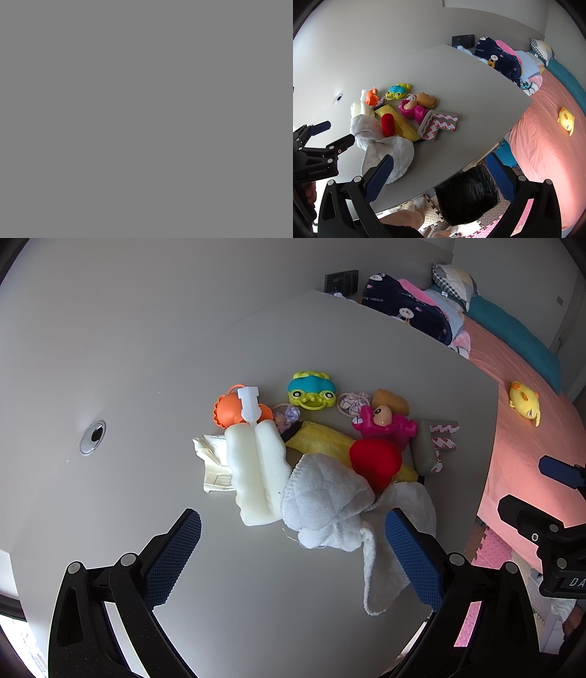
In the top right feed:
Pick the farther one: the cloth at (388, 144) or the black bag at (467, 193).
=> It's the black bag.
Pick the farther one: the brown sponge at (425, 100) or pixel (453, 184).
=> It's pixel (453, 184).
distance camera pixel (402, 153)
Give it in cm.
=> Estimated at 17.9cm.
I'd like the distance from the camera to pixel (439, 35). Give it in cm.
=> 42.5cm from the camera.
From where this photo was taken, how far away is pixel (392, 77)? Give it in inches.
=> It's about 13.4in away.
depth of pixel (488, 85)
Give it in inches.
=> Roughly 11.4in.
